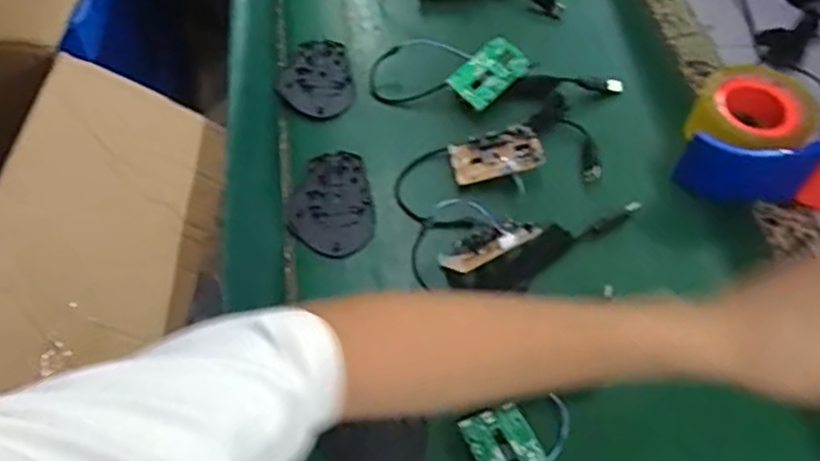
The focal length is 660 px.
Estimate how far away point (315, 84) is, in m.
0.664
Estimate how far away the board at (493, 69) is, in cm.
66.0
